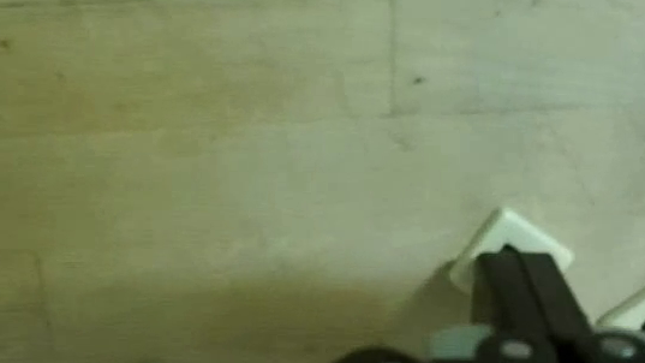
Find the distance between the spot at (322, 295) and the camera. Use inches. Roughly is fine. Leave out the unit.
7
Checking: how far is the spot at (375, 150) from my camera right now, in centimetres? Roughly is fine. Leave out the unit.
17
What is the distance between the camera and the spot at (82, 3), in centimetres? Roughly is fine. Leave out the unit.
16
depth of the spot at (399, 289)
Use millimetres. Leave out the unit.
179
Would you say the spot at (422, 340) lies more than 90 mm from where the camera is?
yes
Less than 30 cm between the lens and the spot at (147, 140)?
yes
